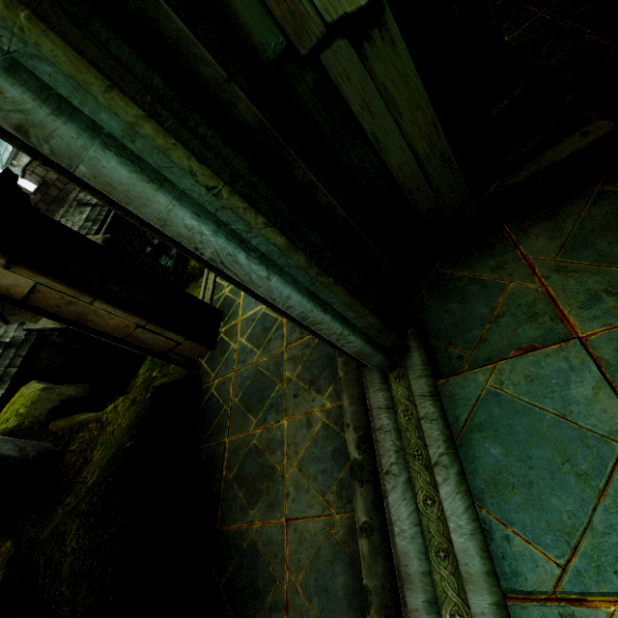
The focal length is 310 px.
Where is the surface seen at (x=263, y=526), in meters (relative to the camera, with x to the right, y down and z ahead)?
(-0.46, 2.17, 3.08)

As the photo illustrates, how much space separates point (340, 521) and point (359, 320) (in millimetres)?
1863

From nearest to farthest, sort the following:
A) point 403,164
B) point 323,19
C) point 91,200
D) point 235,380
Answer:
point 323,19 < point 403,164 < point 235,380 < point 91,200

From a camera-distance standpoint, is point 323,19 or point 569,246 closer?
point 323,19

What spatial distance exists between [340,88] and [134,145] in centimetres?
106

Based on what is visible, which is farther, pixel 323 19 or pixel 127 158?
pixel 323 19

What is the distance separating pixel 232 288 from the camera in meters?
5.84

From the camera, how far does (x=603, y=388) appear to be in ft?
5.12

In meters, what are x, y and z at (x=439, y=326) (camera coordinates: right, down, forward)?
(0.99, 0.13, 2.33)

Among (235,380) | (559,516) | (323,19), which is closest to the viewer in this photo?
(323,19)

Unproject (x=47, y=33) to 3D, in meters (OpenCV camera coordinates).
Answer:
(-0.69, -0.73, 0.82)

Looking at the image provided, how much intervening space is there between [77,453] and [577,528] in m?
6.21

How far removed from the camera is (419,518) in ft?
5.88

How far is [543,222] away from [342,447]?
245cm

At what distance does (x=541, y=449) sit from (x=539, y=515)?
12.0 inches

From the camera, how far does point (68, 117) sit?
36.1 inches

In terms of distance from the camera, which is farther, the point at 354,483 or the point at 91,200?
the point at 91,200

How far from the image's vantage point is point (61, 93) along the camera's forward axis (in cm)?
93

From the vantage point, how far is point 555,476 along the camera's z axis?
153 cm

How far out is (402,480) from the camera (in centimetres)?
192

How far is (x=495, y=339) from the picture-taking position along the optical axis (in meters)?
2.04

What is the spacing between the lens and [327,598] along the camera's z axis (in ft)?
7.96

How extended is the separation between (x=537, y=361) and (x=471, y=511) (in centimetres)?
91
